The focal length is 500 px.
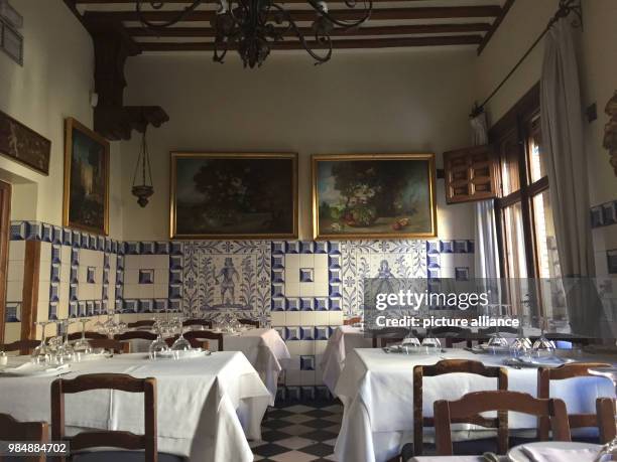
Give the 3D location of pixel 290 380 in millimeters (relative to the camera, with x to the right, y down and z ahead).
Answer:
(-233, 1983, 6660)

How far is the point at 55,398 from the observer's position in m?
2.19

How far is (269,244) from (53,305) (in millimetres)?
2730

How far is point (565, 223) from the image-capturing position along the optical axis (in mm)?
4207

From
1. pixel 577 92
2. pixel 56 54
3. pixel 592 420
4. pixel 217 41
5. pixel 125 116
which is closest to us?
pixel 592 420

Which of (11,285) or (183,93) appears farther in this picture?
(183,93)

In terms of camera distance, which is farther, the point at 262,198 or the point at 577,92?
the point at 262,198

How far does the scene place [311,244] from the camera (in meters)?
6.84

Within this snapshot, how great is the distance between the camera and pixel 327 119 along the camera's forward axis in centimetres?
711

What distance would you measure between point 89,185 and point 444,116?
15.7ft

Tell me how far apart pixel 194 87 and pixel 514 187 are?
450cm

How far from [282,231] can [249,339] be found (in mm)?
2089

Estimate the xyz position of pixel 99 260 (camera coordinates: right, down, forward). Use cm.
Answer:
(-255, 36, 615)

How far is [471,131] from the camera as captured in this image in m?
7.04

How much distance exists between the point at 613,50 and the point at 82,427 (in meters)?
4.33

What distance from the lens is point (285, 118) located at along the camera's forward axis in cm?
710

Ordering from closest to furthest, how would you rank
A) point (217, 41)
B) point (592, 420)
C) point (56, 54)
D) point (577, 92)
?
point (592, 420)
point (217, 41)
point (577, 92)
point (56, 54)

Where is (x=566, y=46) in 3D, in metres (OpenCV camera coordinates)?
(2.19, -1.57, 4.29)

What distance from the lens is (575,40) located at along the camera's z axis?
14.4 ft

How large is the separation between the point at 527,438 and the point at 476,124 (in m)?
4.89

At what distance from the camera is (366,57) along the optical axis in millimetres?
7238

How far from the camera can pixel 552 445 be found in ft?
4.72

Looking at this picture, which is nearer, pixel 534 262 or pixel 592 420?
pixel 592 420
